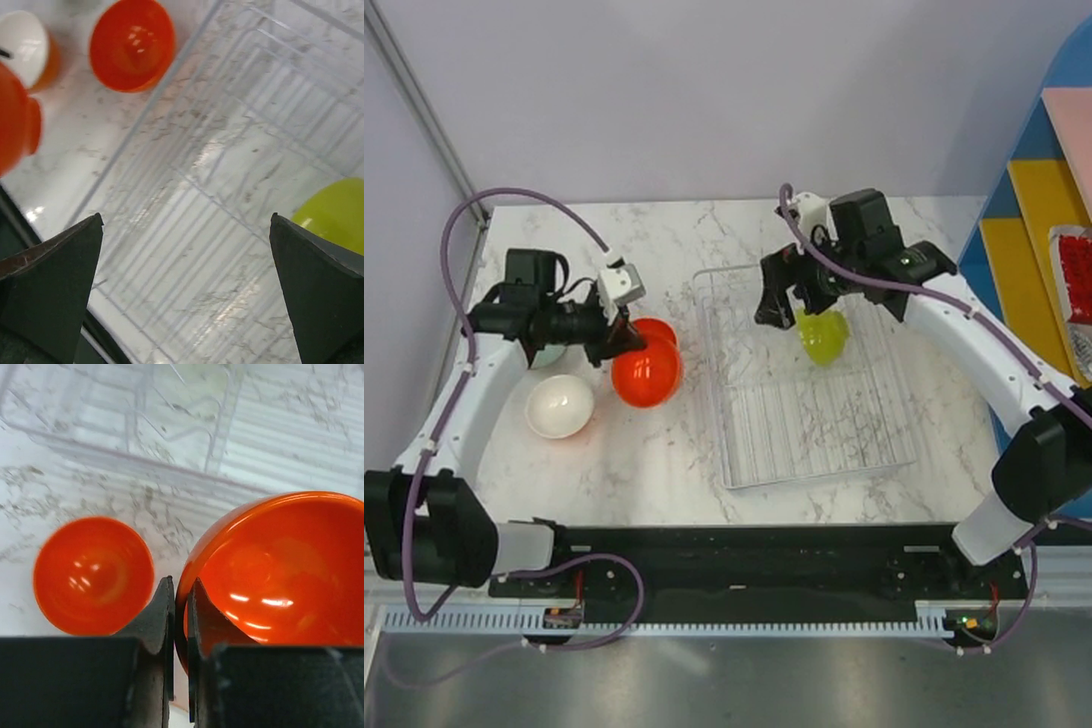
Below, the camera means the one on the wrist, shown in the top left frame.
gripper advance to level with the white bowl at 20,44 (cm) = 36.0
gripper advance to level with the lime-green bowl at 353,220 (cm) = 4.1
side shift to align with the white bowl at 20,44 (cm) = left by 24.7
